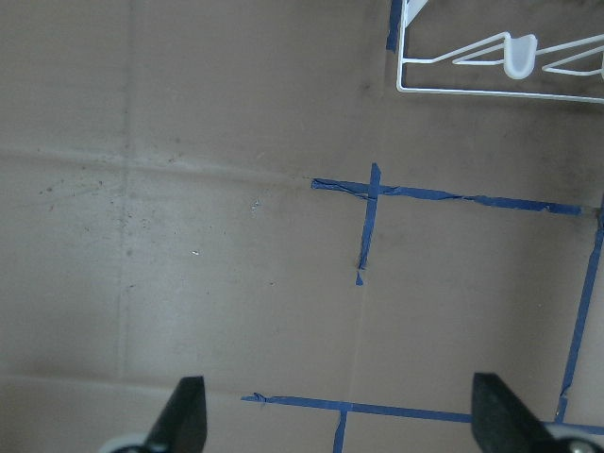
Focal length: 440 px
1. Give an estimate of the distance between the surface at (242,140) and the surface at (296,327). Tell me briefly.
About 8.1 in.
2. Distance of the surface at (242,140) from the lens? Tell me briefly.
Estimated at 17.3 in.
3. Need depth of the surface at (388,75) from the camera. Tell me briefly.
Depth: 16.9 in.
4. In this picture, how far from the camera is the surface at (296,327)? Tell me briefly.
Looks like 18.5 in.
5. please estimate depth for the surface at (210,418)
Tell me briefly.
About 19.2 in from the camera.
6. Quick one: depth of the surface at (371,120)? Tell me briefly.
Approximately 17.2 in.
